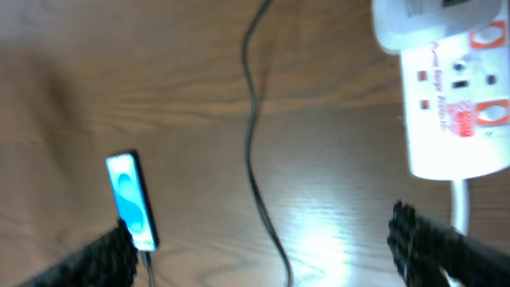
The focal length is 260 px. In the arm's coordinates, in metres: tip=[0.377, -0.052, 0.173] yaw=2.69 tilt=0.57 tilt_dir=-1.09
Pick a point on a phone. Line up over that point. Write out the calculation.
Phone: at (123, 163)
Going straight down, the gripper lands at: (337, 160)
Error right in the picture ~ -0.323 m
Error up in the picture ~ -0.031 m
Picture right, in the arm's axes = (cos(yaw), sin(yaw)) = (cos(2.69), sin(2.69)) = (-0.900, 0.436)
Picture up, in the arm's axes = (-sin(yaw), cos(yaw)) = (-0.436, -0.900)
Move = error right * picture right + error up * picture up = -0.323 * (-0.900, 0.436) + (-0.031) * (-0.436, -0.900) = (0.304, -0.113) m
New position = tip + move = (0.377, -0.052) + (0.304, -0.113) = (0.681, -0.165) m
Distance to move = sqrt(0.304**2 + (-0.113)**2) = 0.324 m
Already lined up (within 0.02 m)? 0.324 >= 0.02, so no
